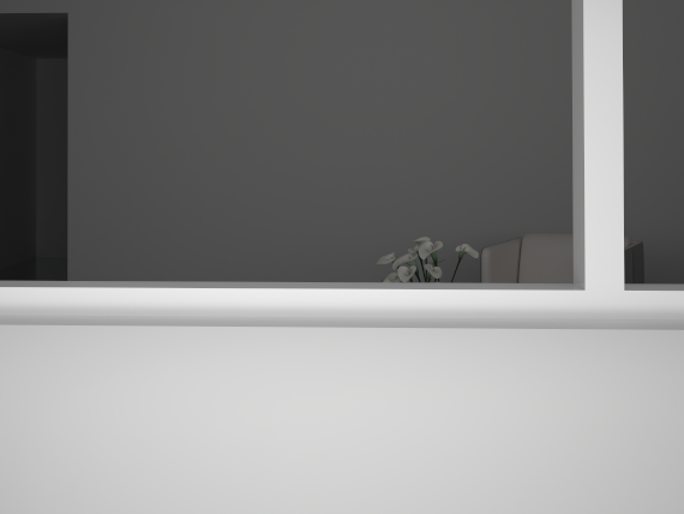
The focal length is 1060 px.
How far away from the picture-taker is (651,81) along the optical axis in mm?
7832

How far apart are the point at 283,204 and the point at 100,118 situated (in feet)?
5.05

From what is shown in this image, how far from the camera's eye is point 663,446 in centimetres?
261

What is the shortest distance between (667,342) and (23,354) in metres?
1.54

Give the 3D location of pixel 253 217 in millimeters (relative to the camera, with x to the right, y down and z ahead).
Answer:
(-662, -292, 7924)

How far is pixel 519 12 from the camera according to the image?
25.5 ft

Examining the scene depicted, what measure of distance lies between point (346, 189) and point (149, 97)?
164 centimetres

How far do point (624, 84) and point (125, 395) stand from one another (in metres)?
6.07

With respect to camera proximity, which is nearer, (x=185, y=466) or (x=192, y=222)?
(x=185, y=466)

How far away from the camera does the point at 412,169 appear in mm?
7894

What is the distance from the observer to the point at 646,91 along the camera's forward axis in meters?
7.84

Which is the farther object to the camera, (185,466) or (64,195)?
(64,195)

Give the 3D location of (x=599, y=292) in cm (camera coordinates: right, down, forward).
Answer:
(53, 7, 225)

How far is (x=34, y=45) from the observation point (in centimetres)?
1018

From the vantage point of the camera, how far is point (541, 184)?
25.9 ft

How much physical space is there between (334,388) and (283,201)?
17.7ft

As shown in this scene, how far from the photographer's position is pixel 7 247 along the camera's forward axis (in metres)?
10.9

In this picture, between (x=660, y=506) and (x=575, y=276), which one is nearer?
(x=575, y=276)

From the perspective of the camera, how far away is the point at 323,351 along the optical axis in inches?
102

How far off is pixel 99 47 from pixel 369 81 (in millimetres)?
2058

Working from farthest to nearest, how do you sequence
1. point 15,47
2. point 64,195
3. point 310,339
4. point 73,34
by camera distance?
point 64,195 → point 15,47 → point 73,34 → point 310,339

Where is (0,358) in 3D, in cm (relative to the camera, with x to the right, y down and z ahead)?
(-83, 25, 258)

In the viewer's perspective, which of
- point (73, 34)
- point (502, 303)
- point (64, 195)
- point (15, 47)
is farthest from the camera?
point (64, 195)
